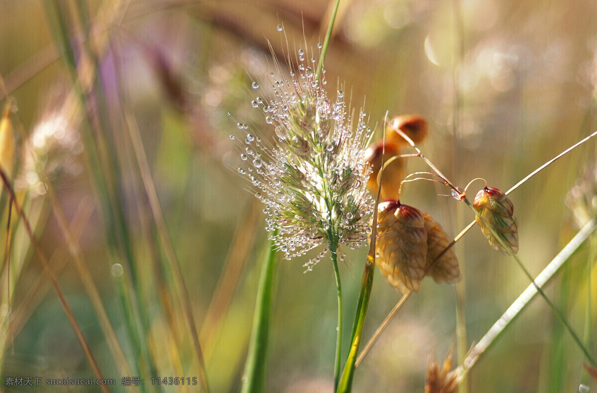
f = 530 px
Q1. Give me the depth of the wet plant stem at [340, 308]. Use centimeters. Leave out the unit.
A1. 7.9

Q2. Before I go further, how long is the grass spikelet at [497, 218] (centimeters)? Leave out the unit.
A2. 1.1

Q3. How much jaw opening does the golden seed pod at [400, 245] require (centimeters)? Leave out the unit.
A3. 0.8

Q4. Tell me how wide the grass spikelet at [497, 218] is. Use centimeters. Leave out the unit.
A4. 0.6

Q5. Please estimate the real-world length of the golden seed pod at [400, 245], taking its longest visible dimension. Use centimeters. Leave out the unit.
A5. 1.4

